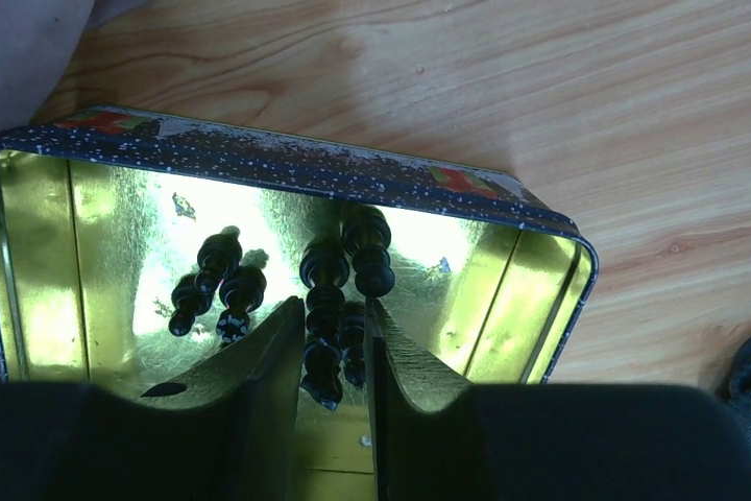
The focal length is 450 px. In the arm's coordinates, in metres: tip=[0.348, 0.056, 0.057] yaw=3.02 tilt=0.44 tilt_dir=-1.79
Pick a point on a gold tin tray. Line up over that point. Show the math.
Gold tin tray: at (111, 185)
Spot straight below the gripper: (333, 272)
Offset right in the picture ≈ -0.079 m
Offset up in the picture ≈ 0.034 m
Picture right, in the arm's axes = (cos(yaw), sin(yaw)) = (cos(3.02), sin(3.02)) = (-0.993, 0.121)
Picture up, in the arm's axes = (-sin(yaw), cos(yaw)) = (-0.121, -0.993)
Move = offset right * picture right + offset up * picture up = -0.079 * (-0.993, 0.121) + 0.034 * (-0.121, -0.993) = (0.074, -0.043) m
Goal = tip + move = (0.348, 0.056) + (0.074, -0.043) = (0.422, 0.013) m
Length of the move = sqrt(0.074^2 + (-0.043)^2) = 0.086 m
Lined up before moving (within 0.02 m)? 0.086 >= 0.02, so no
